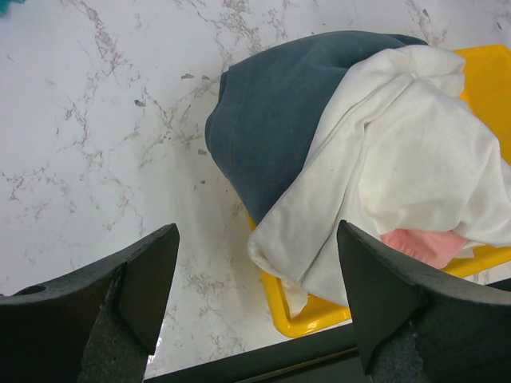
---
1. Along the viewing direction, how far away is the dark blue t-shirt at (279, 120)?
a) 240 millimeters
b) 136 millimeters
a) 240 millimeters
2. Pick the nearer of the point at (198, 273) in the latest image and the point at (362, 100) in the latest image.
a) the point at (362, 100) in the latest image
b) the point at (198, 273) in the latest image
a) the point at (362, 100) in the latest image
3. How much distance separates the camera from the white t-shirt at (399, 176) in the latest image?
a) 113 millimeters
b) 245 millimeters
b) 245 millimeters
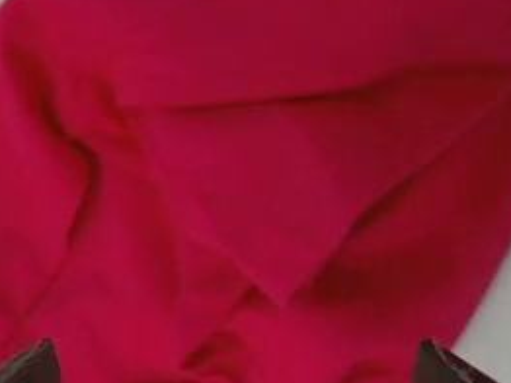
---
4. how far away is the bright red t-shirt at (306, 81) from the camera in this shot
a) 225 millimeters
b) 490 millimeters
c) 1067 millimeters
a) 225 millimeters
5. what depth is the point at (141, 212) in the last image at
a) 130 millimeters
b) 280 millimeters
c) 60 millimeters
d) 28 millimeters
b) 280 millimeters
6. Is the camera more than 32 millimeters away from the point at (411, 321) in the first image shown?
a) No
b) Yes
b) Yes
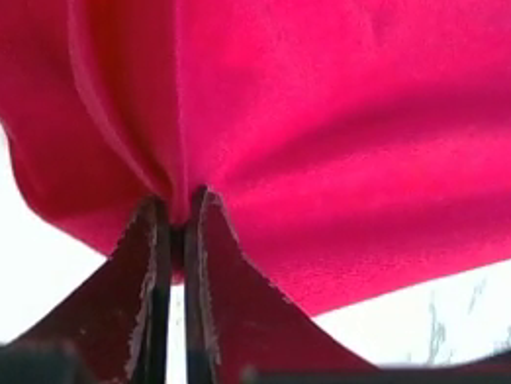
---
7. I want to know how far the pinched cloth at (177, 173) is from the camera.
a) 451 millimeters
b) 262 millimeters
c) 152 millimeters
c) 152 millimeters
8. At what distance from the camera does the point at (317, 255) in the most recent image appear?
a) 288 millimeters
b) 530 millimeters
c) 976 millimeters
a) 288 millimeters
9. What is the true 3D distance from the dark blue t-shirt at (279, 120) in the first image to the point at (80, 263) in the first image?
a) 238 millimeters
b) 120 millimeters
a) 238 millimeters
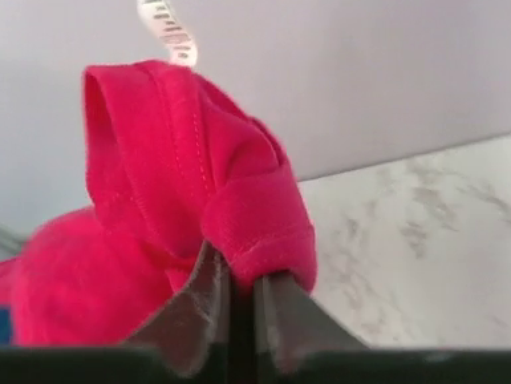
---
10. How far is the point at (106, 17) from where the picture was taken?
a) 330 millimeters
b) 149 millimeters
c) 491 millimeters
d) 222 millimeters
c) 491 millimeters
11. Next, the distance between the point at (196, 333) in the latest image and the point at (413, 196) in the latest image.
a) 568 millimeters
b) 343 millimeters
a) 568 millimeters
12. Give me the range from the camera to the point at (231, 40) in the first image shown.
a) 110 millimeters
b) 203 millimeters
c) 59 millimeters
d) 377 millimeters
d) 377 millimeters
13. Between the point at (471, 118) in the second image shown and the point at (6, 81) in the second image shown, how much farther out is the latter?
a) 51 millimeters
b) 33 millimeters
a) 51 millimeters
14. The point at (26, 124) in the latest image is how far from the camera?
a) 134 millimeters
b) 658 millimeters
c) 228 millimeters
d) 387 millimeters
b) 658 millimeters
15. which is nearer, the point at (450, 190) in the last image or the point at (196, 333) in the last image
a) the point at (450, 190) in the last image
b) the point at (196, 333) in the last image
b) the point at (196, 333) in the last image
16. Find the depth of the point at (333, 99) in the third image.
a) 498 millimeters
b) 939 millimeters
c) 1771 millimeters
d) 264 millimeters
d) 264 millimeters
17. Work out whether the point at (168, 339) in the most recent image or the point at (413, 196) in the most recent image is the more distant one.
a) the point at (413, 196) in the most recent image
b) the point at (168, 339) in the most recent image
a) the point at (413, 196) in the most recent image
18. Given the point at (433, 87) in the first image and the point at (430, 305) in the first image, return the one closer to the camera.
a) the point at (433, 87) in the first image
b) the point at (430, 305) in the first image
b) the point at (430, 305) in the first image
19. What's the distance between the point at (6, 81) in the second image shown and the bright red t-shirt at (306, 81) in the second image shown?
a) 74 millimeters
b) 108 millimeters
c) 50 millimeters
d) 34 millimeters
b) 108 millimeters
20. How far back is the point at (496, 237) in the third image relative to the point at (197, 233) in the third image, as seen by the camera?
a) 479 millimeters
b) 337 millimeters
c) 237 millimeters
c) 237 millimeters
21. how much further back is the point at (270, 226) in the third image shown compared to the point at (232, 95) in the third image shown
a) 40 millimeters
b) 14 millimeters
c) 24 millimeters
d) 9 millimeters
a) 40 millimeters
